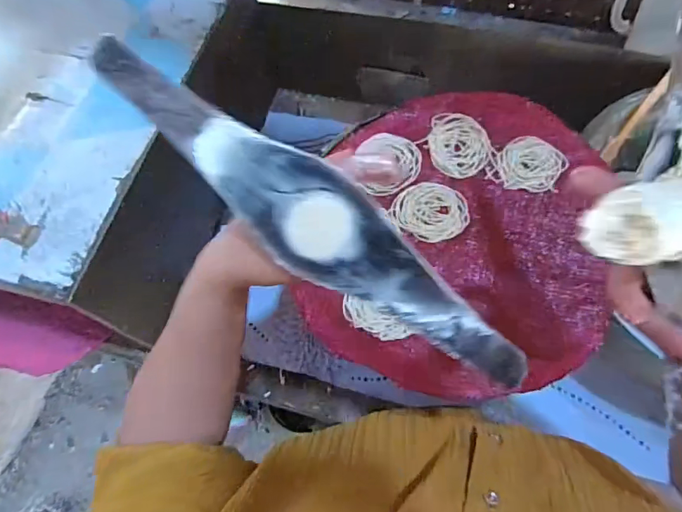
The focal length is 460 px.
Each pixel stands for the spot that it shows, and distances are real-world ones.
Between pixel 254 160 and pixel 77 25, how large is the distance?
1.817ft

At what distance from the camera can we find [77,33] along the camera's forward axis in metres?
0.622

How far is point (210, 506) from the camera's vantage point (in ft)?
0.951

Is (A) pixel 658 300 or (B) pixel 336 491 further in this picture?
(B) pixel 336 491

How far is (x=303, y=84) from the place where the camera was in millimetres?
818

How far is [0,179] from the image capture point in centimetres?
52.0

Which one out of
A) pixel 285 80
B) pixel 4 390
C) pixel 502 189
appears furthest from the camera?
pixel 4 390

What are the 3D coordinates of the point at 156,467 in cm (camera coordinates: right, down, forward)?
(-12.0, 13.9, 29.8)

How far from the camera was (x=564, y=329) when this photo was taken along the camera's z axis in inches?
16.87

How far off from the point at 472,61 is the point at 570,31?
159mm

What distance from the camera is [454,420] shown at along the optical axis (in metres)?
0.387

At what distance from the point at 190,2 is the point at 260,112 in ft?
0.681

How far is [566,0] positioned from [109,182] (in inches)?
29.28

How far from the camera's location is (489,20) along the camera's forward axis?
768 millimetres

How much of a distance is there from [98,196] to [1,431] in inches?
47.36

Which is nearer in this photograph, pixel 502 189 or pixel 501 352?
pixel 501 352

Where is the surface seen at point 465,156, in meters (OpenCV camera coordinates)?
(0.145, -0.116, 0.530)

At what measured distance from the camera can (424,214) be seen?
50.2 cm

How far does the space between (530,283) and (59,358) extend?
67.8 cm

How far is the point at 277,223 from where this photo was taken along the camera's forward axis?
0.264 meters

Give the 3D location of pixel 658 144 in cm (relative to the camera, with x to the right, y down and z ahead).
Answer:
(17.3, -6.0, 24.8)

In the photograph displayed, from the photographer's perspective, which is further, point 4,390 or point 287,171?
point 4,390

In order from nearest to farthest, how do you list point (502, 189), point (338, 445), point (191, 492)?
point (191, 492)
point (338, 445)
point (502, 189)
